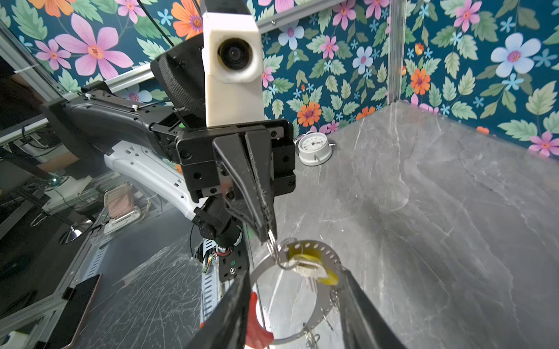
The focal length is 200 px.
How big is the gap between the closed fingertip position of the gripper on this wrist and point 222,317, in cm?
3.7

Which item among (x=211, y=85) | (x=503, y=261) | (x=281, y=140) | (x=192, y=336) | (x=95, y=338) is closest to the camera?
(x=211, y=85)

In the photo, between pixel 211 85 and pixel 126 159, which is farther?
pixel 126 159

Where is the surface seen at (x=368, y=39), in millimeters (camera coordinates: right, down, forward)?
(273, -439, 713)

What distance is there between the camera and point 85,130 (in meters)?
0.31

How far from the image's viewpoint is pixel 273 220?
0.384 feet

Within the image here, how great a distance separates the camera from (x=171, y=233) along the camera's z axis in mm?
606

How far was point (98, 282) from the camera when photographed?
54.1 cm

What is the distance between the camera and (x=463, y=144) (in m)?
0.55

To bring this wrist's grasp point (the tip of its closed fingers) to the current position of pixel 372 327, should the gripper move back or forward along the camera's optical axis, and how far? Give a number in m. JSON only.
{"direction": "back", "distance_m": 0.035}

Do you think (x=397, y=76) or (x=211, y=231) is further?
(x=397, y=76)

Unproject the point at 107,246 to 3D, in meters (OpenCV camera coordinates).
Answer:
(-0.612, 0.242, 0.647)

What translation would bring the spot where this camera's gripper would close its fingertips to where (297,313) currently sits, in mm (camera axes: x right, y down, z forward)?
(10, 206, 273)

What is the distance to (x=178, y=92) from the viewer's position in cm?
20.3

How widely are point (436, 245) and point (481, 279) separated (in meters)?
0.07

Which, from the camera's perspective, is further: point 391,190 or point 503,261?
point 391,190

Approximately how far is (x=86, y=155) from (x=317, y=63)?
0.66 meters

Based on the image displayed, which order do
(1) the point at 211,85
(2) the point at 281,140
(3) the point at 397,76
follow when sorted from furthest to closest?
(3) the point at 397,76 → (2) the point at 281,140 → (1) the point at 211,85

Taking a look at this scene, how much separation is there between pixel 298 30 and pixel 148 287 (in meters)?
0.80

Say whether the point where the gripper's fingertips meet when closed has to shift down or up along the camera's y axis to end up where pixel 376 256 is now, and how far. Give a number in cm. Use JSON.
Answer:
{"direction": "down", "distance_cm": 11.9}

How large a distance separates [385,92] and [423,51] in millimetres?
200

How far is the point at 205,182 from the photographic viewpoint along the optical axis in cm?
17.5

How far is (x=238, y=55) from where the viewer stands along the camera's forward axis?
0.13m

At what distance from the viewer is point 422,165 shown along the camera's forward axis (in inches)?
21.00

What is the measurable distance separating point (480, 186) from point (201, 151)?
58.0 centimetres

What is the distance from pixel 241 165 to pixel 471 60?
72.5cm

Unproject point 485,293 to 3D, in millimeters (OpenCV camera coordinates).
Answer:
(309, 191, 315)
